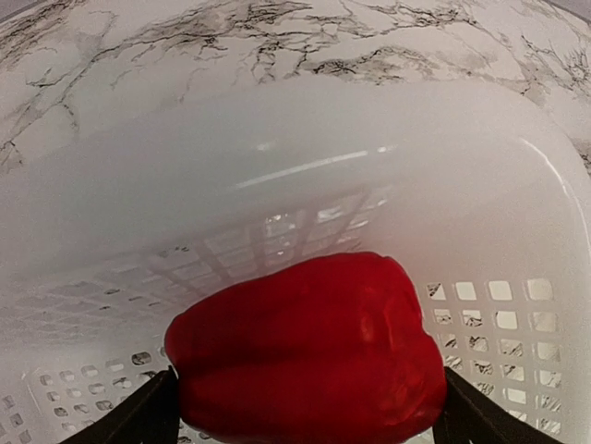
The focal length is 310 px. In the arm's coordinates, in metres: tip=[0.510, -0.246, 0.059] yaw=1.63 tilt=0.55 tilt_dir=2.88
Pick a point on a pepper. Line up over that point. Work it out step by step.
Pepper: at (315, 351)
Going straight down, the gripper lands at: (304, 390)
Offset right in the image: about -0.001 m
Offset up in the image: about 0.020 m
Image right, in the arm's axes = (cos(yaw), sin(yaw)) = (cos(1.63), sin(1.63)) = (-0.059, 0.998)
Image up, in the arm's axes = (-sin(yaw), cos(yaw)) = (-0.998, -0.059)
Move = offset right * image right + offset up * image up = -0.001 * (-0.059, 0.998) + 0.020 * (-0.998, -0.059) = (-0.020, -0.002) m
New position = tip + move = (0.510, -0.246) + (-0.020, -0.002) = (0.490, -0.248) m
Distance to move = sqrt((-0.020)^2 + (-0.002)^2) = 0.02010 m
Lined up to begin with (within 0.02 m)? 0.02010 >= 0.02, so no
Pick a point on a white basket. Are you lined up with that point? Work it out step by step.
White basket: at (189, 201)
Going straight down, the gripper lands at: (304, 390)
Offset right in the image: about -0.044 m
Offset up in the image: about 0.072 m
Image right, in the arm's axes = (cos(yaw), sin(yaw)) = (cos(1.63), sin(1.63)) = (-0.059, 0.998)
Image up, in the arm's axes = (-sin(yaw), cos(yaw)) = (-0.998, -0.059)
Move = offset right * image right + offset up * image up = -0.044 * (-0.059, 0.998) + 0.072 * (-0.998, -0.059) = (-0.069, -0.048) m
New position = tip + move = (0.510, -0.246) + (-0.069, -0.048) = (0.441, -0.294) m
Distance to move = sqrt((-0.069)^2 + (-0.048)^2) = 0.084 m
Lined up (within 0.02 m)? 0.084 >= 0.02, so no
